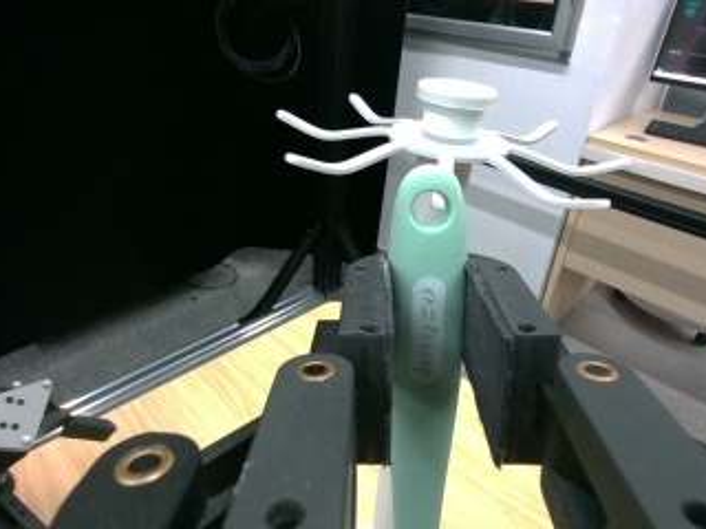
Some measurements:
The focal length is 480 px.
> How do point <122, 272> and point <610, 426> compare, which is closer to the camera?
Point <610, 426>.
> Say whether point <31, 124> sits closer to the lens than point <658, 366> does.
Yes.
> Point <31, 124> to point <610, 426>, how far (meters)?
About 1.40 meters.
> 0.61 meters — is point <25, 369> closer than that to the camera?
No.
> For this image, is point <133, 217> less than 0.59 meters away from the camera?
No.
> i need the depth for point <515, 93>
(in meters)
About 1.39 meters.
